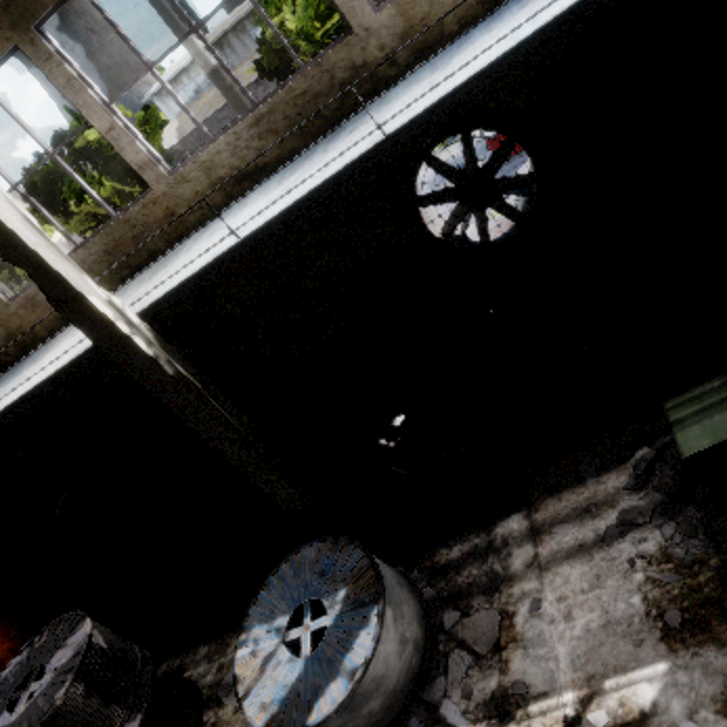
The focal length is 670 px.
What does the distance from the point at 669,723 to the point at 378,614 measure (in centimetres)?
281

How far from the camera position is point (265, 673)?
735 cm

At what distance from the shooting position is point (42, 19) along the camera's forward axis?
9.89m

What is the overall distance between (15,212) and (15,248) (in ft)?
1.45

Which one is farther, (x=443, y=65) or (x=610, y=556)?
(x=443, y=65)

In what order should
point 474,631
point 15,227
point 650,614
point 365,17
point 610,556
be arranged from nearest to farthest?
point 650,614 < point 610,556 < point 474,631 < point 15,227 < point 365,17

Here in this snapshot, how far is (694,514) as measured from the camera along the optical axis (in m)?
6.36

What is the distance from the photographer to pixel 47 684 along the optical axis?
8.58m

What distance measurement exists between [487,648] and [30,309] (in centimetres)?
1005

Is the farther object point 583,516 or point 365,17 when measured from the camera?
point 365,17

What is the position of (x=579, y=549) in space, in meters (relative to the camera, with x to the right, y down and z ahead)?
(2.33, 1.99, 7.00)

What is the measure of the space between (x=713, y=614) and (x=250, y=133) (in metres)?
8.87

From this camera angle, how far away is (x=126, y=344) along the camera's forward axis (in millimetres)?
9117

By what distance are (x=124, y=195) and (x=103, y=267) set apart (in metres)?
17.3

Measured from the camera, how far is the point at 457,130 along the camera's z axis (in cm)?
1000

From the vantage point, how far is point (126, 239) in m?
11.7

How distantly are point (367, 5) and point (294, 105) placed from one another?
1.77 m

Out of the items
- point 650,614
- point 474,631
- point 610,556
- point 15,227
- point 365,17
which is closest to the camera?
point 650,614

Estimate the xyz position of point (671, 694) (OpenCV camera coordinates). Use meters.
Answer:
(2.58, 2.75, 5.38)

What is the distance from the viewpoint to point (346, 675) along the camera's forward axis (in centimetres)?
663

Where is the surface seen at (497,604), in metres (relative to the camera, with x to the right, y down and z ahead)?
(1.49, 2.62, 7.21)

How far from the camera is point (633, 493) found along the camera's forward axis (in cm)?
704

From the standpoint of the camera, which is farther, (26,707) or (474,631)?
(26,707)
